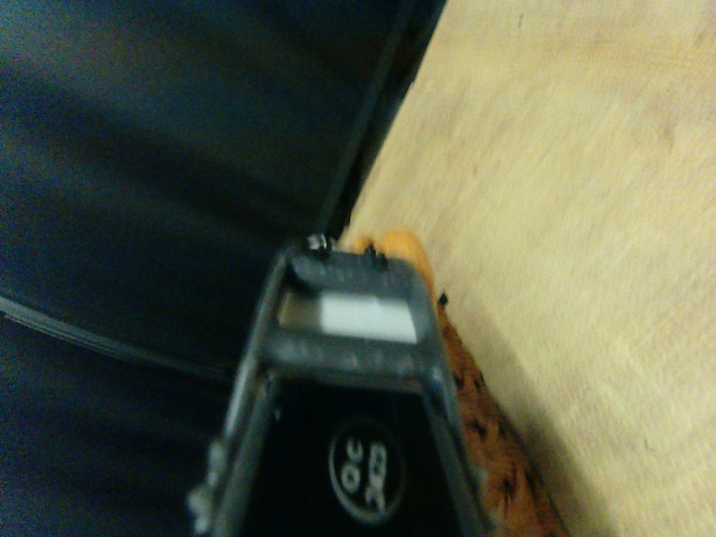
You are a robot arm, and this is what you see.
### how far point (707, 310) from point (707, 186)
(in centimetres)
About 5.2 centimetres

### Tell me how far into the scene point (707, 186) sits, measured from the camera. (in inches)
About 5.3 inches

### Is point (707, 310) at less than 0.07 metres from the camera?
No

